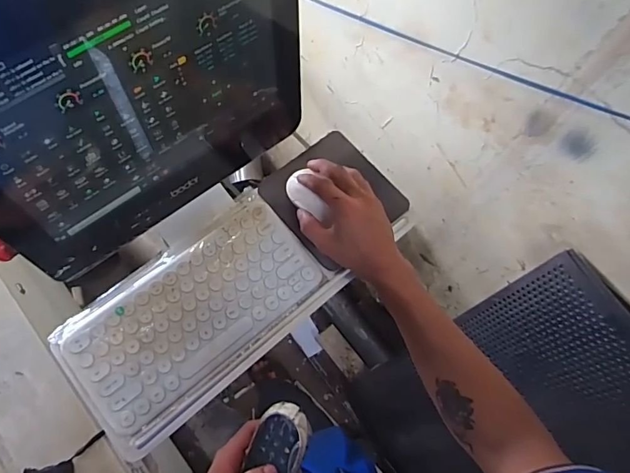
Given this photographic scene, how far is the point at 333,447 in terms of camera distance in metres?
0.666

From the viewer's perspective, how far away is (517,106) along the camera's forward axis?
69.6cm

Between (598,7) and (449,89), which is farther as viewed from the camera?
(449,89)

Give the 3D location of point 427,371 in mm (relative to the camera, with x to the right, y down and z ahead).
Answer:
(124, 150, 514)

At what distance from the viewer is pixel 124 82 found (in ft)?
1.137

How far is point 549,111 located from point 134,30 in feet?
1.882

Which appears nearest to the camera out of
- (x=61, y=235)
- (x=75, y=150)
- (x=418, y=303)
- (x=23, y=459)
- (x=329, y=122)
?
(x=75, y=150)

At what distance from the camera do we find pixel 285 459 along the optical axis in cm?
48.7

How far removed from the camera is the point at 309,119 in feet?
3.924

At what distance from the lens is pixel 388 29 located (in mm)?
806

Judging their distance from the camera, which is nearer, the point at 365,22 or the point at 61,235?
the point at 61,235

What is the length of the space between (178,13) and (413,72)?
574 mm

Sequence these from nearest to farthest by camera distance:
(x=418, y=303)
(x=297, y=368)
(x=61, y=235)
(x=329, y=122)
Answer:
(x=61, y=235) < (x=418, y=303) < (x=329, y=122) < (x=297, y=368)

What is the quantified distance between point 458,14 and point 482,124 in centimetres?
17.8

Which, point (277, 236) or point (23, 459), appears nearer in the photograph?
point (277, 236)

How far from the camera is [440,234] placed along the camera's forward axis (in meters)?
1.067

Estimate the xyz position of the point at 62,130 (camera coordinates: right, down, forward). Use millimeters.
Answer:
(-195, -82, 336)

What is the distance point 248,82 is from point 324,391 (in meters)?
1.352

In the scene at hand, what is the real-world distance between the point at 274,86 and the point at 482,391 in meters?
0.386

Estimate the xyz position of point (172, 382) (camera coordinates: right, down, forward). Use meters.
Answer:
(-0.156, 0.159, 0.485)

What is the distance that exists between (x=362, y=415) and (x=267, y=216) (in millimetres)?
1215

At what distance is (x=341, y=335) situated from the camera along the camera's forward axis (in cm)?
161.8

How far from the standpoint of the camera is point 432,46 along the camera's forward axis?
29.56 inches
